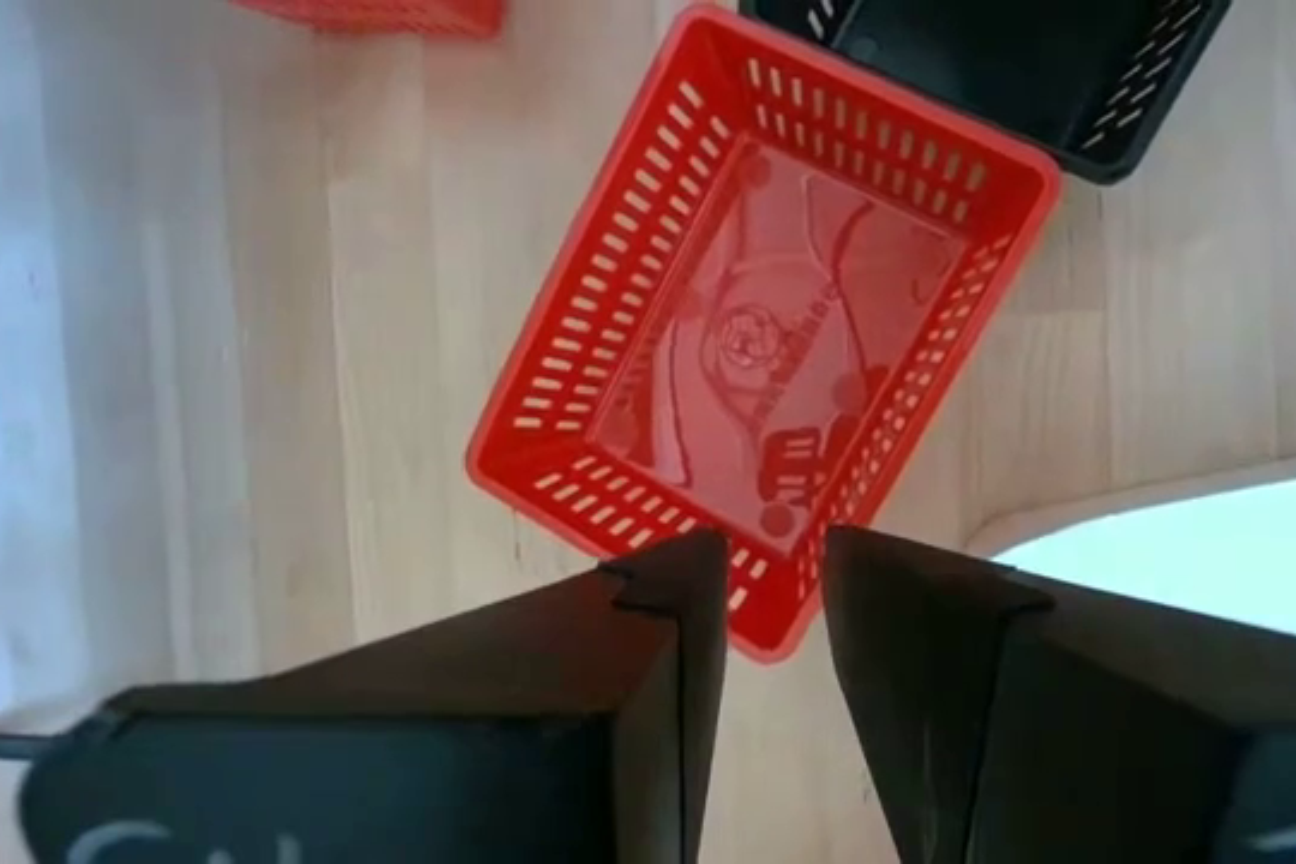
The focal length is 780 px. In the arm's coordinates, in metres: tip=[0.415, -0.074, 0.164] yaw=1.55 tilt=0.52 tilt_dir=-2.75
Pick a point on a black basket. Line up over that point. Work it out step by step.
Black basket: at (1064, 70)
Where the gripper would land: (842, 554)
Error right in the picture: about 0.082 m
Error up in the picture: about 0.166 m
Picture right, in the arm's axes = (cos(yaw), sin(yaw)) = (cos(1.55), sin(1.55)) = (0.021, 1.000)
Picture up, in the arm's axes = (-sin(yaw), cos(yaw)) = (-1.000, 0.021)
Move = error right * picture right + error up * picture up = 0.082 * (0.021, 1.000) + 0.166 * (-1.000, 0.021) = (-0.164, 0.085) m
Goal = tip + move = (0.415, -0.074) + (-0.164, 0.085) = (0.251, 0.011) m
Distance to move = sqrt((-0.164)^2 + 0.085^2) = 0.185 m
Already lined up (within 0.02 m)? 0.185 >= 0.02, so no
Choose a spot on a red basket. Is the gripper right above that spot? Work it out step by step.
Red basket: at (814, 214)
Where the gripper would land: (842, 554)
Error right in the picture: about -0.006 m
Error up in the picture: about 0.122 m
Picture right, in the arm's axes = (cos(yaw), sin(yaw)) = (cos(1.55), sin(1.55)) = (0.021, 1.000)
Picture up, in the arm's axes = (-sin(yaw), cos(yaw)) = (-1.000, 0.021)
Move = error right * picture right + error up * picture up = -0.006 * (0.021, 1.000) + 0.122 * (-1.000, 0.021) = (-0.122, -0.003) m
Goal = tip + move = (0.415, -0.074) + (-0.122, -0.003) = (0.293, -0.077) m
Distance to move = sqrt((-0.122)^2 + (-0.003)^2) = 0.122 m
Lined up (within 0.02 m)? 0.122 >= 0.02, so no
